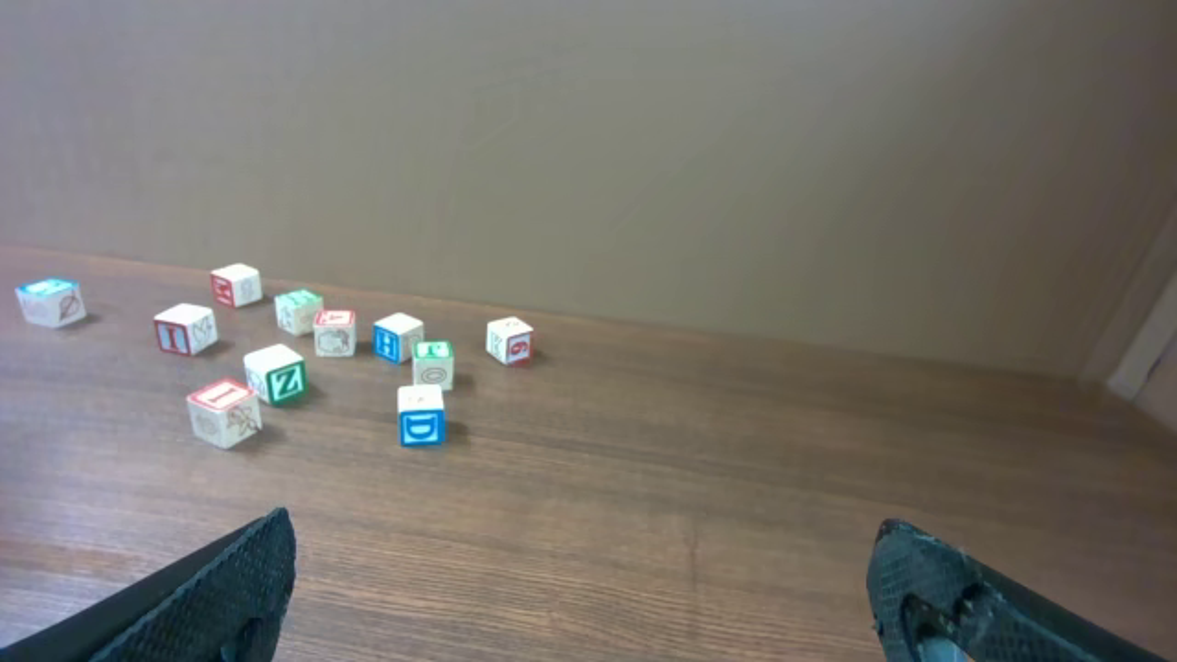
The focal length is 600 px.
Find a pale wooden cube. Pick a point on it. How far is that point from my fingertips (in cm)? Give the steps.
Where the fingertips would meet: at (581, 547), depth ≈ 9.5 cm
Pale wooden cube: at (186, 322), depth ≈ 47.2 cm
Ahead = object depth - fingertip depth = 47.2 - 9.5 = 37.7 cm
Right of the fingertips ≈ -31.6 cm
Down from the fingertips ≈ -4.0 cm
Straight-line distance = √(ahead² + right² + down²) = √(37.7² + (-31.6)² + (-4.0)²) = 49.4 cm
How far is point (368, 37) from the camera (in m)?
0.528
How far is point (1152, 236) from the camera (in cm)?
55.7
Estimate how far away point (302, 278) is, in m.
0.636
